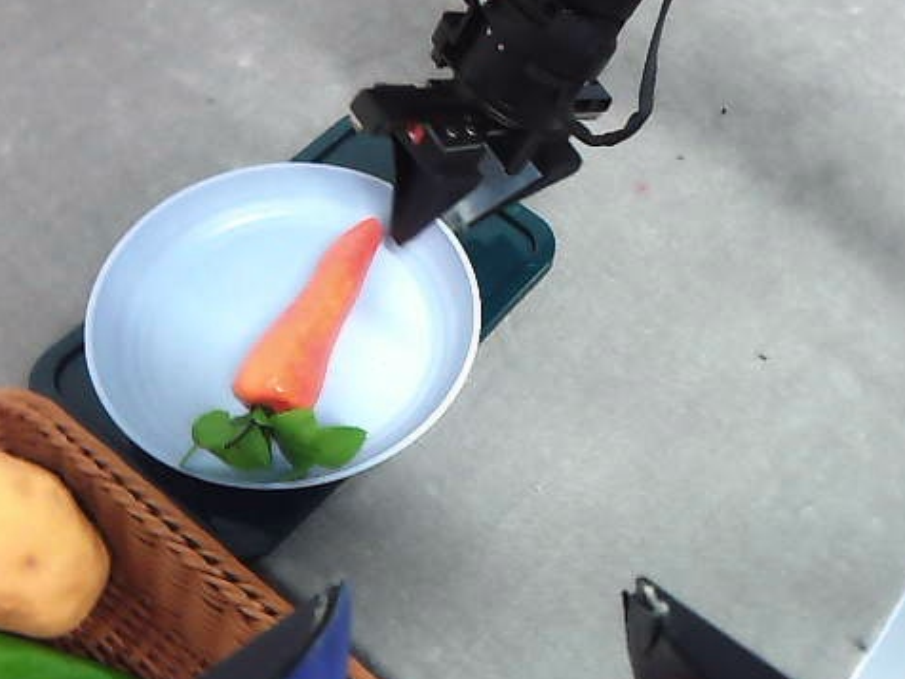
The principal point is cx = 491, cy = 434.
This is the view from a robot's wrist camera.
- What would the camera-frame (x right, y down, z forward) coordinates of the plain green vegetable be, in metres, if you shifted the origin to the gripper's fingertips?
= -0.193, 0.066, 0.231
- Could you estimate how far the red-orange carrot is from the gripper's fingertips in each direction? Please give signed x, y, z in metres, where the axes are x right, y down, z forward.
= -0.094, -0.087, 0.317
